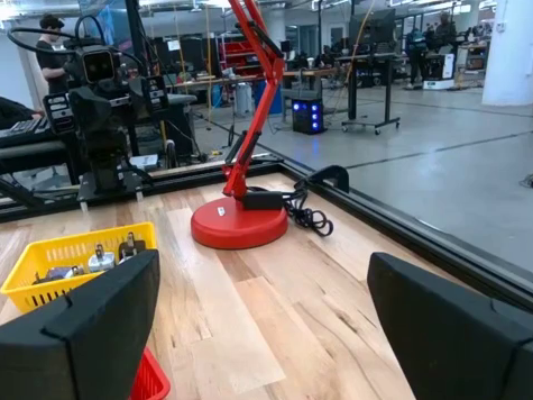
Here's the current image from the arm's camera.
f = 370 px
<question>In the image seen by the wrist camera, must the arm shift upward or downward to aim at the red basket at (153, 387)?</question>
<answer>Down.</answer>
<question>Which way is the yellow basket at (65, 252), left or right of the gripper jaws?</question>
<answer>Left.</answer>
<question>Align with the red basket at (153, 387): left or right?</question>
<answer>Left.</answer>
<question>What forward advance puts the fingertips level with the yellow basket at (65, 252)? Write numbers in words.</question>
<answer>Thirty-one centimetres.</answer>
